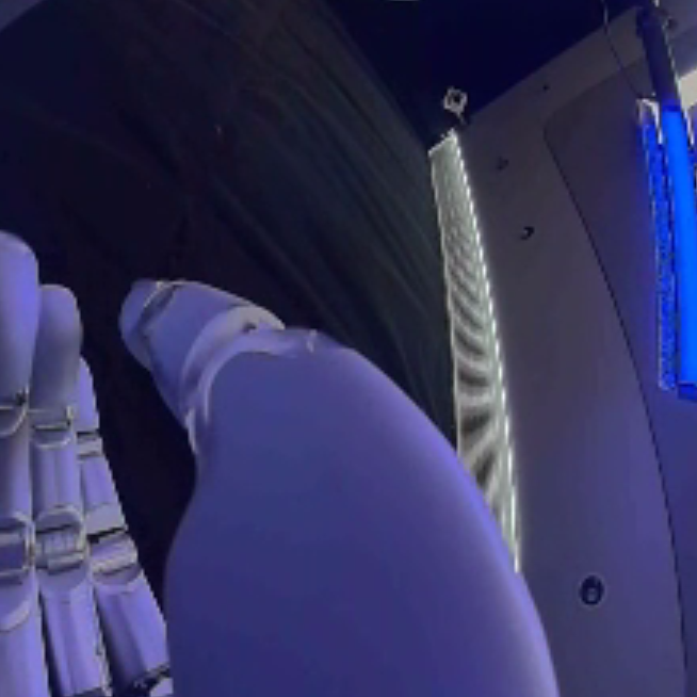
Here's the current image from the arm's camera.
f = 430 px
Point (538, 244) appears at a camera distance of 2.29m.
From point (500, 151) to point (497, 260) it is 0.70m.
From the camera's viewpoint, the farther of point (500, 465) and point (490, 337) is point (490, 337).
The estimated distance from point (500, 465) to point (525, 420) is 0.22m.
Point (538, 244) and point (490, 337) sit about 0.50m from each other.
